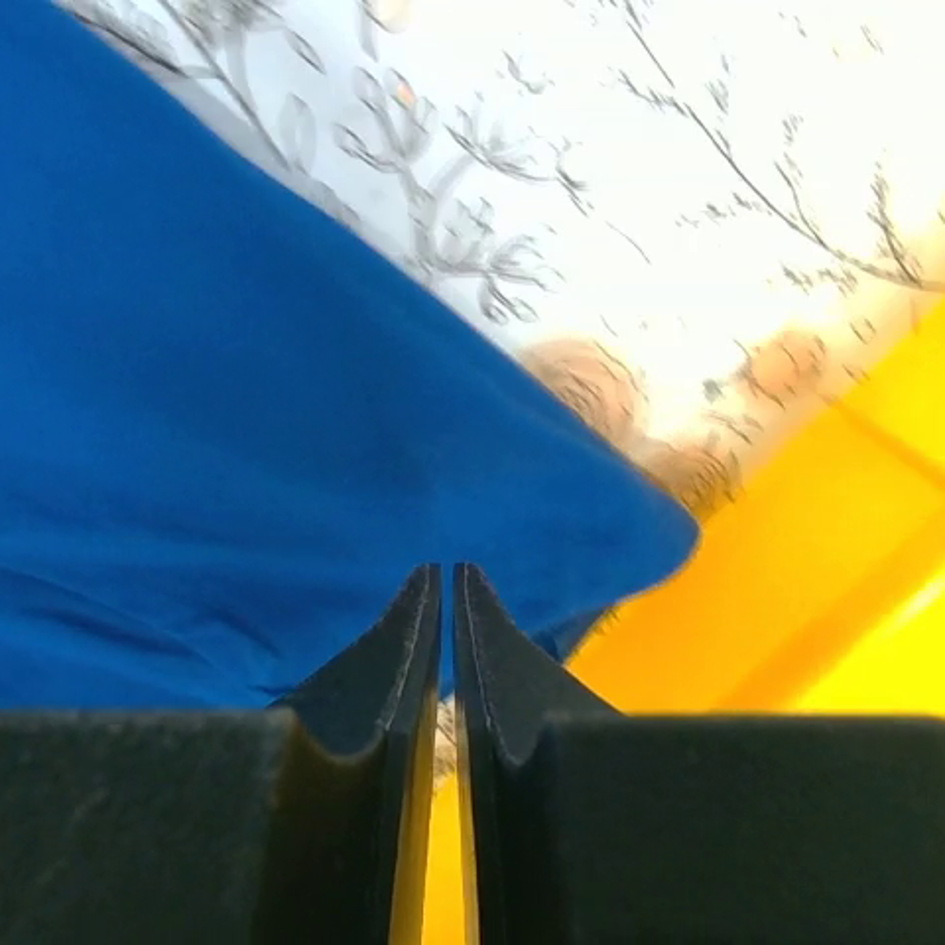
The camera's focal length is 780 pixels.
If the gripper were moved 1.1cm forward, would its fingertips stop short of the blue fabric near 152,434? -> Yes
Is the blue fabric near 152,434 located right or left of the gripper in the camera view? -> Left
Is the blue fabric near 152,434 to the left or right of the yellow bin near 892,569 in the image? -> Left
